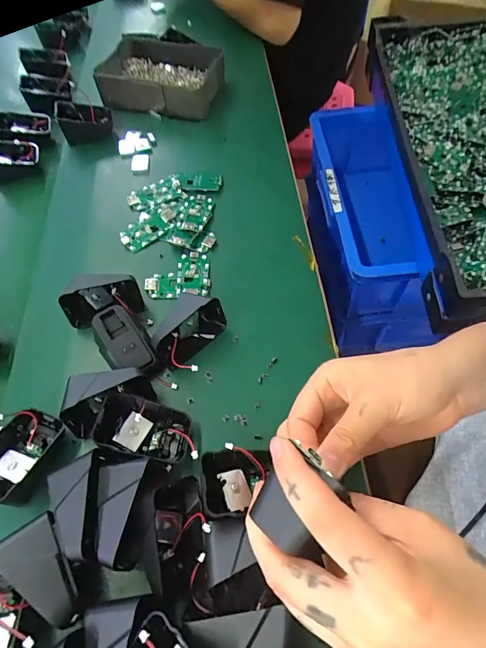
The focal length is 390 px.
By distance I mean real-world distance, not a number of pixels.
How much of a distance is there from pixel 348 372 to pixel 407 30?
0.77 meters

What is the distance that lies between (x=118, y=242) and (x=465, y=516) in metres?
0.42

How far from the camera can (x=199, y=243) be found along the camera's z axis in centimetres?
42.2

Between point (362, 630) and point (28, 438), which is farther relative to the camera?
point (28, 438)

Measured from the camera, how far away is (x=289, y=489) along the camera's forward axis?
6.97 inches

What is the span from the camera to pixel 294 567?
0.590 feet

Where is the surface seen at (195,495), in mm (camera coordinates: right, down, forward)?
(-35, 124, 281)

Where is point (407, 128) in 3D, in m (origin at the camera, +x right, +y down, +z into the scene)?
(0.252, -0.300, 0.591)

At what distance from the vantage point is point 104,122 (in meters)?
0.52

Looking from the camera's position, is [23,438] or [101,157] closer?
[23,438]

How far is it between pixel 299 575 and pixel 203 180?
41.7cm

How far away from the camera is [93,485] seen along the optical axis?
27.1 centimetres

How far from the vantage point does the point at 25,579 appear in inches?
9.16

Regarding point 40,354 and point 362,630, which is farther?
point 40,354

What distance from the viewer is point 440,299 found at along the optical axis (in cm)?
44.9

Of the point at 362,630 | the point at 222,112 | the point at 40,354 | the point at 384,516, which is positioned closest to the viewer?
the point at 362,630

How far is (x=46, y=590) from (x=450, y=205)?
2.021ft

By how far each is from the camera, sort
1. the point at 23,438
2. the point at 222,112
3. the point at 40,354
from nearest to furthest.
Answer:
1. the point at 23,438
2. the point at 40,354
3. the point at 222,112

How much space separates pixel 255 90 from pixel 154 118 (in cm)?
15.2

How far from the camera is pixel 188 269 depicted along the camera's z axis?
397 millimetres

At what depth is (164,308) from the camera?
1.250 feet

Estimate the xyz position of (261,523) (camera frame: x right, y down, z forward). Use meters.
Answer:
(0.009, 0.097, 0.187)

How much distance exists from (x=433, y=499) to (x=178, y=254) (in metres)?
0.34
